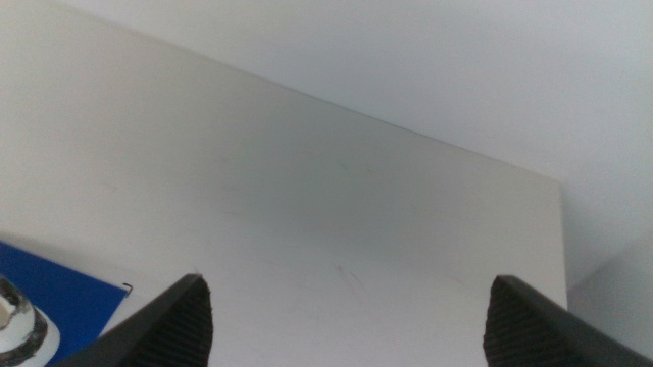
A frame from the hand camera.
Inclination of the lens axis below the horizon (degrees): 48
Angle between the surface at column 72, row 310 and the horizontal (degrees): 1
